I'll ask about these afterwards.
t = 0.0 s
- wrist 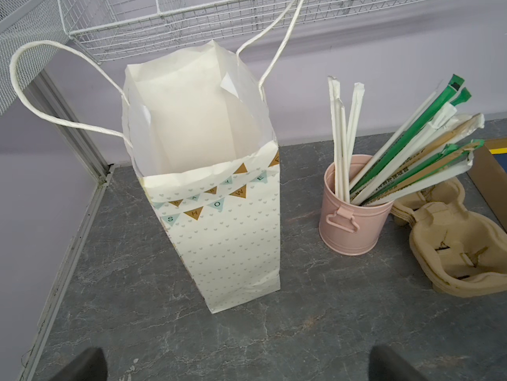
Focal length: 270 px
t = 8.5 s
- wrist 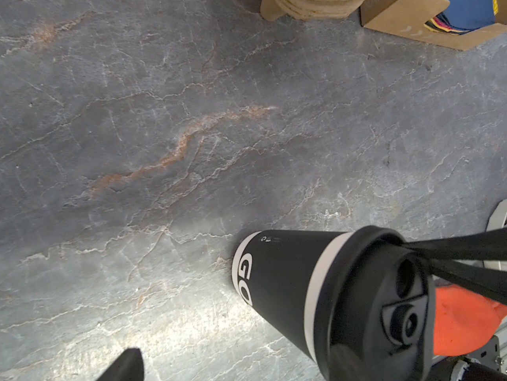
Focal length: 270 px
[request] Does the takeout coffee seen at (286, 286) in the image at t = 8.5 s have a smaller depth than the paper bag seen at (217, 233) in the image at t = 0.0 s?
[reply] Yes
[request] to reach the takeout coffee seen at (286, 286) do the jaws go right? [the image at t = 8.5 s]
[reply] Yes
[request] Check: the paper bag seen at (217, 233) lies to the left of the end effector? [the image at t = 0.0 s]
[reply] Yes
